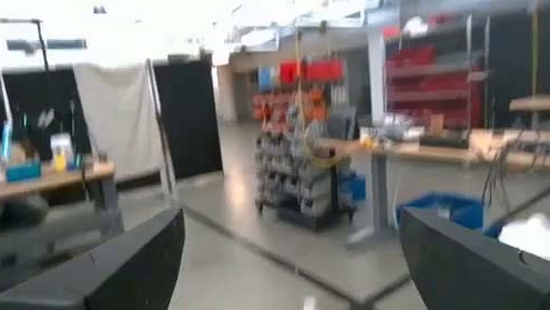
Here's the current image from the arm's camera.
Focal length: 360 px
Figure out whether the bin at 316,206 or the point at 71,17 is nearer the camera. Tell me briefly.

The bin at 316,206 is nearer.

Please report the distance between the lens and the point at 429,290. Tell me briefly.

I'd estimate 9 centimetres.

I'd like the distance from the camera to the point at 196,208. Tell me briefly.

Somewhere near 394 centimetres.

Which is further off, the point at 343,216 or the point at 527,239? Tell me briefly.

Farther: the point at 343,216

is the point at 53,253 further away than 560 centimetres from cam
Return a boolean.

False

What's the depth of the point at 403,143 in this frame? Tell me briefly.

I'd estimate 223 centimetres.

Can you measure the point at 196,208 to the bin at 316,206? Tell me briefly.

Estimated: 157 centimetres.

